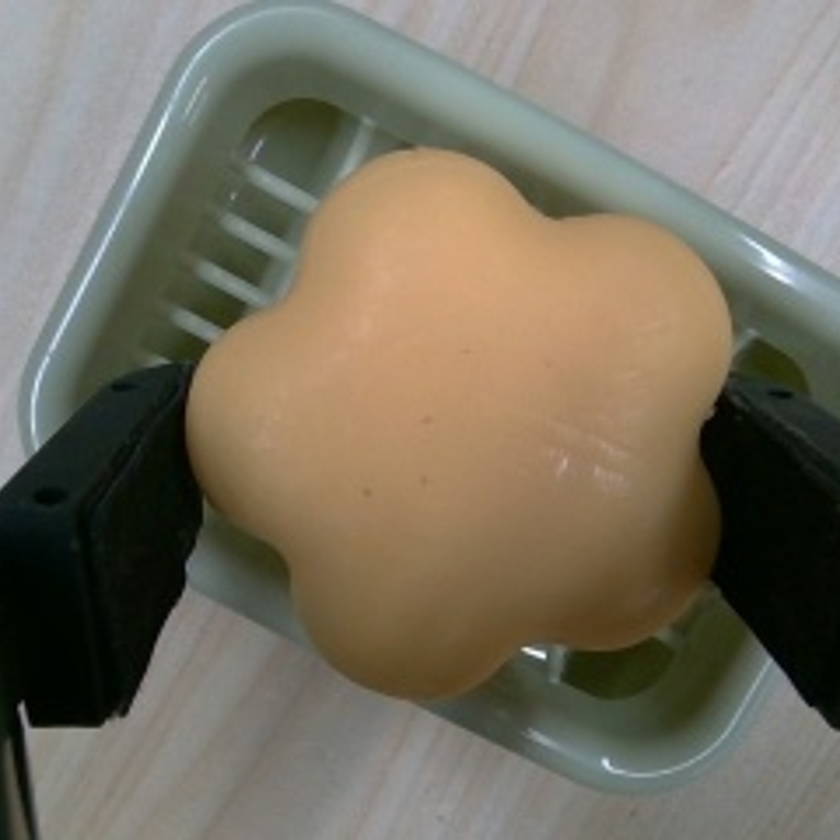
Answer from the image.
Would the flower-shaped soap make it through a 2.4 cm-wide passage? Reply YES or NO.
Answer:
NO
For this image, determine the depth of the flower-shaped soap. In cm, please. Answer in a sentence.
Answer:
The estimated depth of the flower-shaped soap from the camera is 7.4 cm.
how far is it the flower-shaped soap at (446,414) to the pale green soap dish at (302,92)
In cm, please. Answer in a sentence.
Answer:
Measured in 3D, the distance from the flower-shaped soap at (446,414) to the pale green soap dish at (302,92) is 6.9 cm.
